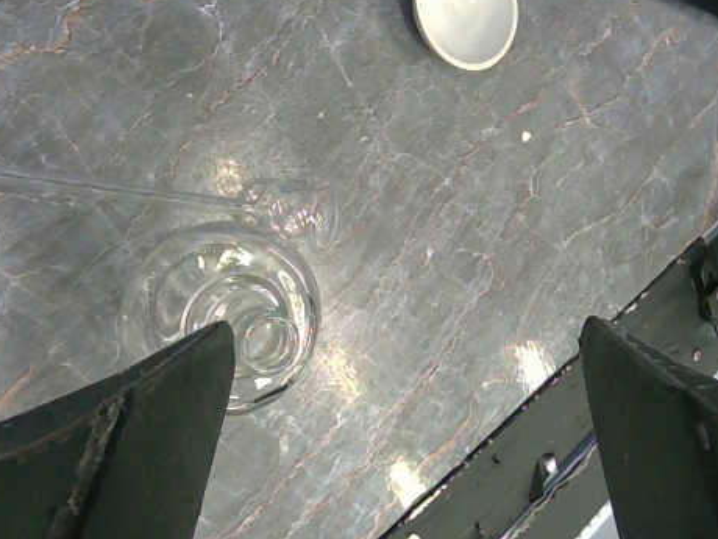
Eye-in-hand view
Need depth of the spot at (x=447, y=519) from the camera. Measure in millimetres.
Around 366 mm.
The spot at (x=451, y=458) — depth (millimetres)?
Around 365 mm.
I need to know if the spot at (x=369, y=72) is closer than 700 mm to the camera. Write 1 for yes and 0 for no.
1
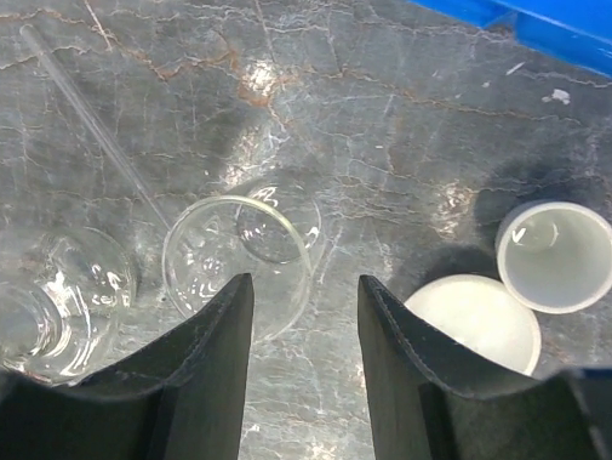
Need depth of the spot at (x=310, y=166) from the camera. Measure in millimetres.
Around 229 mm.
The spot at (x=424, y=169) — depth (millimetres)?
Around 220 mm.
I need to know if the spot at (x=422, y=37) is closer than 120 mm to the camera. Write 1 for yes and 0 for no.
0
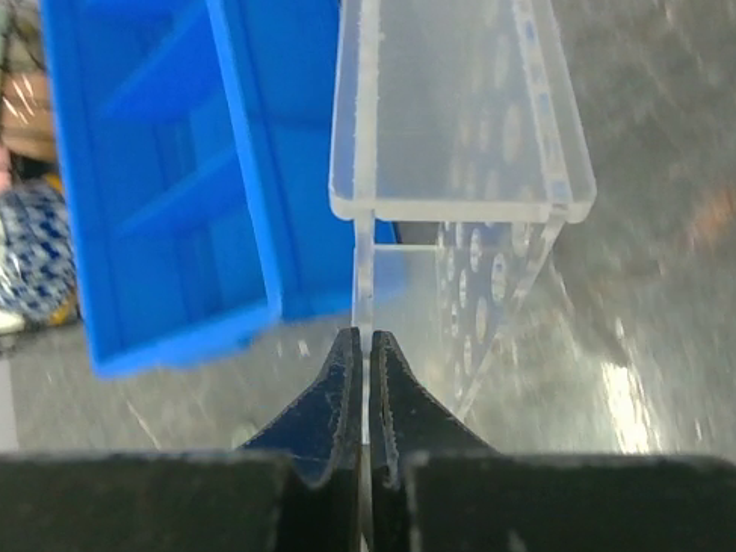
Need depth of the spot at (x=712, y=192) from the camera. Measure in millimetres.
Around 201 mm.
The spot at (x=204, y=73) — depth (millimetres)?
Around 366 mm.
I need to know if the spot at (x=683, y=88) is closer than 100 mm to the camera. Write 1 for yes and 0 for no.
0
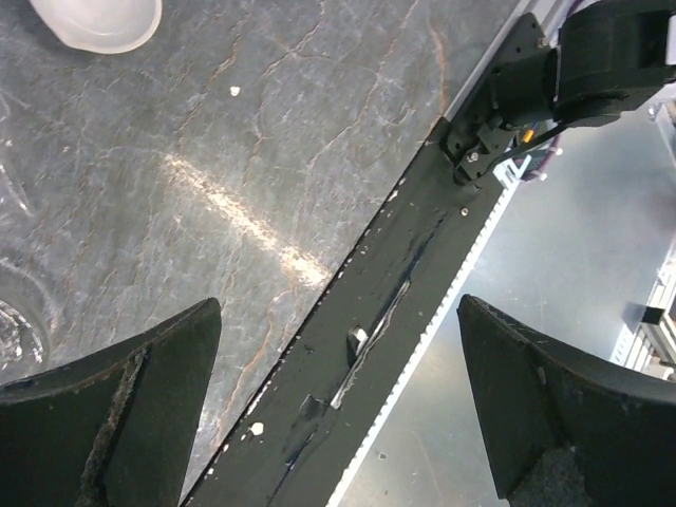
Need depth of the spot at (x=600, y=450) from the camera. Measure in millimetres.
Around 67 mm.
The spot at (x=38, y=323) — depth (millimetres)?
Around 239 mm.
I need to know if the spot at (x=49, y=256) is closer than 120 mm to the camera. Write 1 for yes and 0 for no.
0
